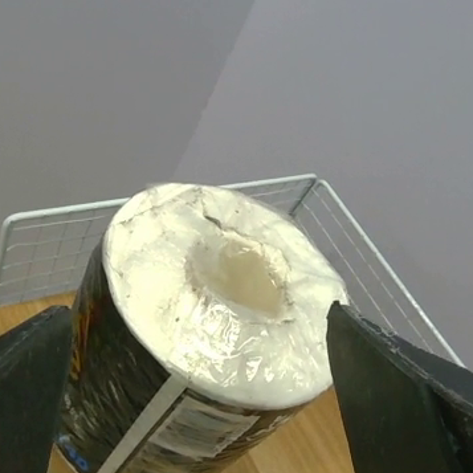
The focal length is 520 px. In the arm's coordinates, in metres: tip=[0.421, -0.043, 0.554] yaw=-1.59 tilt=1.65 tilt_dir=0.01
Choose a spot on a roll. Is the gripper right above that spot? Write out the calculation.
Roll: pixel (206, 297)
Spot straight below the gripper: (177, 344)
Gap right in the picture ≈ 0.009 m
Gap up in the picture ≈ 0.020 m
Picture right, in the arm's axes = (cos(yaw), sin(yaw)) = (cos(-1.59), sin(-1.59)) = (-0.019, -1.000)
Picture up, in the arm's axes = (-sin(yaw), cos(yaw)) = (1.000, -0.019)
Move = gap right × picture right + gap up × picture up = 0.009 × (-0.019, -1.000) + 0.020 × (1.000, -0.019) = (0.020, -0.009) m
New position = tip + move = (0.421, -0.043) + (0.020, -0.009) = (0.441, -0.052) m
Length of the move = √(0.020² + (-0.009)²) = 0.022 m
Lined up (within 0.02 m)? 0.022 ≥ 0.02, so no
